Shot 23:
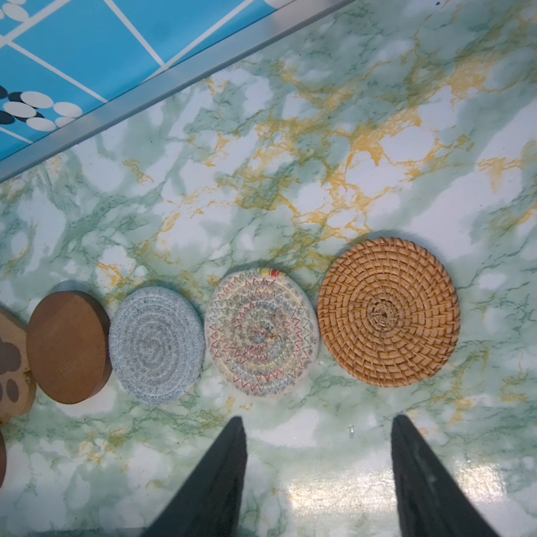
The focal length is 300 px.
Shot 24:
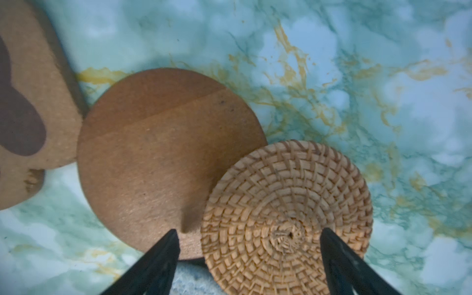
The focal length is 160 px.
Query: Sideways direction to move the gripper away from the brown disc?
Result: right
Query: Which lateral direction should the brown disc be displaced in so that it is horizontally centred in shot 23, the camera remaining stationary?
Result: right
